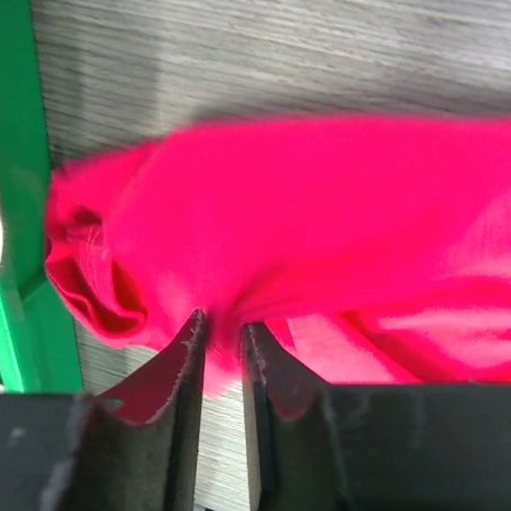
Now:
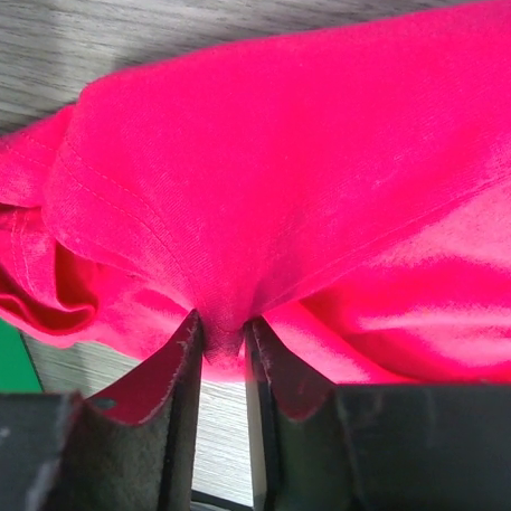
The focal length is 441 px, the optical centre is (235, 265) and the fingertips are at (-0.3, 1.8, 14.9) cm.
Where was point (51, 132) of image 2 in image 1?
[133, 164]
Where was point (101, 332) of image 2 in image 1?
[149, 338]
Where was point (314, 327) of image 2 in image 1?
[343, 326]
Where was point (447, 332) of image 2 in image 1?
[452, 335]
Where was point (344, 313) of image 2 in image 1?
[366, 313]
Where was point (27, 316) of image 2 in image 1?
[91, 316]
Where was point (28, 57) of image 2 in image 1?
[130, 104]
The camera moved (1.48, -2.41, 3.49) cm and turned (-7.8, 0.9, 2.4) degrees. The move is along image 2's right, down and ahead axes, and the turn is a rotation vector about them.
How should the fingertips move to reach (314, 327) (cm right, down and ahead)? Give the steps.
In image 1: (343, 326)
Lens distortion: small
Without the rotation = (343, 326) rotated by (7.8, -0.9, -2.4) degrees = (336, 261)
Shift in y = 261 - 327 = -66 px
Pixels from centre = 261 - 265 = -4 px
Depth = (focal length * move down - pixels from centre * move ahead) / shift = (441 * (-2.41) - (-4) * 3.49) / (-66) = (-1062.81 - (-13.96)) / (-66) = -1048.85 / (-66) = 15.9 cm
Right of the camera = (x - centre x) * depth / focal length = (314 - 235) * 15.9 / 441 = 2.8 cm
Down from the camera = (y - centre y) * depth / focal length = (327 - 265) * 15.9 / 441 = 2.2 cm
Offset = (right, down, depth) - fingertips = (2.8, 2.2, 15.9) - (-0.3, 1.8, 14.9) = (3.1, 0.4, 1.0) cm
Is that point where the fingertips would close? maybe
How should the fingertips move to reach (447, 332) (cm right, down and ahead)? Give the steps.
In image 1: (452, 335)
Lens distortion: small
Without the rotation = (452, 335) rotated by (7.8, -0.9, -2.4) degrees = (443, 265)
Shift in y = 265 - 332 = -67 px
Pixels from centre = 265 - 265 = 0 px
Depth = (focal length * move down - pixels from centre * move ahead) / shift = (441 * (-2.41) - 0 * 3.49) / (-67) = (-1062.81 - 0) / (-67) = -1062.81 / (-67) = 15.9 cm
Right of the camera = (x - centre x) * depth / focal length = (447 - 235) * 15.9 / 441 = 7.6 cm
Down from the camera = (y - centre y) * depth / focal length = (332 - 265) * 15.9 / 441 = 2.4 cm
Offset = (right, down, depth) - fingertips = (7.6, 2.4, 15.9) - (-0.3, 1.8, 14.9) = (7.9, 0.6, 1.0) cm
Is that point where the fingertips would close? no
